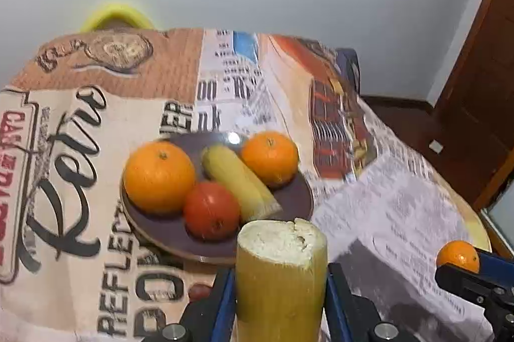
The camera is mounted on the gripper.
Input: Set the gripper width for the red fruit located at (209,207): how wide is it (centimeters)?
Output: 4.7 cm.
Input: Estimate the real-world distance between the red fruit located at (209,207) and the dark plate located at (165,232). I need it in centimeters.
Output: 4.9 cm.
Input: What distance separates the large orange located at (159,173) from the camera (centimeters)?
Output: 24.4 cm.
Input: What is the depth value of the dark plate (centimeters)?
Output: 25.1 cm.
